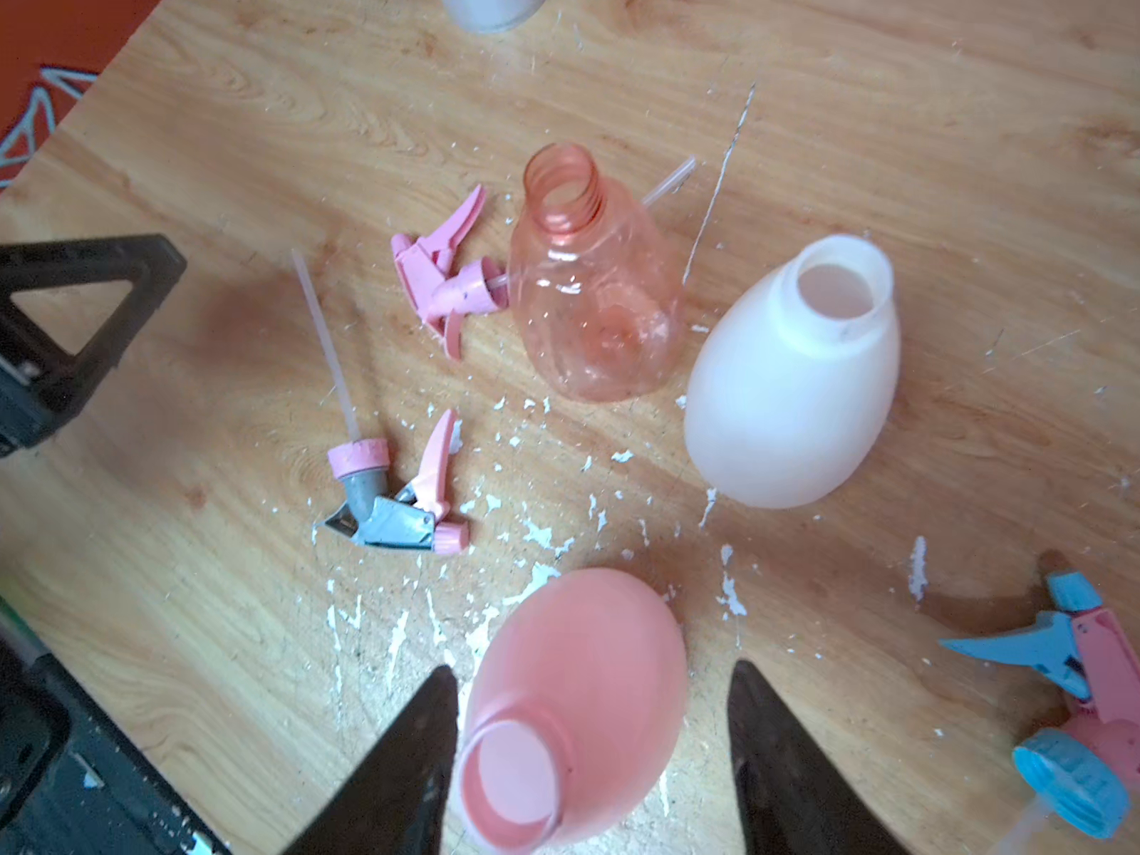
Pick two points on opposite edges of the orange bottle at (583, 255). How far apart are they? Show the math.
Physical span ~ 12.0 cm
Edges: (546, 147), (631, 396)
Span in pixels = sqrt((631 - 546)**2 + (396 - 147)**2) = 263 px
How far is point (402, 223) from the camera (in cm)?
33.7
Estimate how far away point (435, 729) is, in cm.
8.2
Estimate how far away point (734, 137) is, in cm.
31.5
